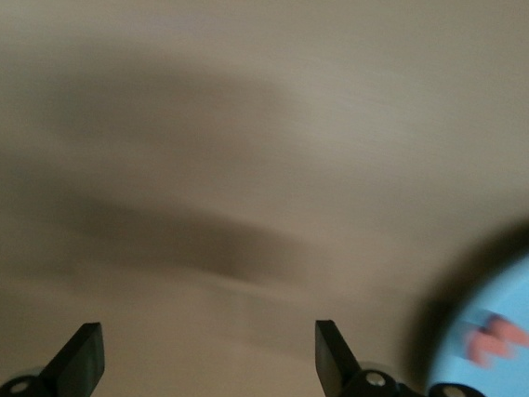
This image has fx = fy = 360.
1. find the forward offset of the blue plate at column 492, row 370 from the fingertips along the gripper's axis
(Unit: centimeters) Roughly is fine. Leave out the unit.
5
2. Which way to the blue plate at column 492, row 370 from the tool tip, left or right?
right
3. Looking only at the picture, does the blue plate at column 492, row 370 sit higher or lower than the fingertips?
lower
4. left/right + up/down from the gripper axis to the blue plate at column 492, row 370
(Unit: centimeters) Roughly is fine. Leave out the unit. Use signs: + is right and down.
[17, 6]
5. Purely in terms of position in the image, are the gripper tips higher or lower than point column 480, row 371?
higher
